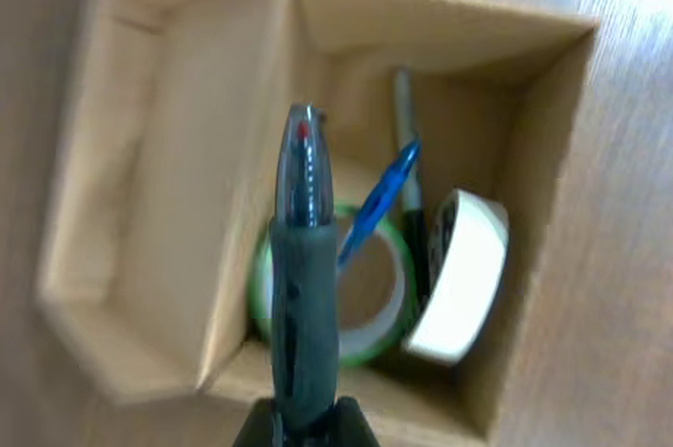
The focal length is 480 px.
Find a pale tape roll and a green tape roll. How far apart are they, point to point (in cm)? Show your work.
Pale tape roll: pixel (470, 230), depth: about 22.0 cm
Green tape roll: pixel (369, 339), depth: about 27.5 cm
Difference in the image plane: about 7.3 cm
Depth difference = 27.5 - 22.0 = 5.5 cm
Straight-line distance = sqrt(difference in the image plane^2 + depth difference^2) = sqrt(7.3^2 + 5.5^2) = 9.1 cm
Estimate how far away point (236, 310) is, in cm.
24.7
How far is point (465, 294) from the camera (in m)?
0.212
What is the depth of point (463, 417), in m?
0.241
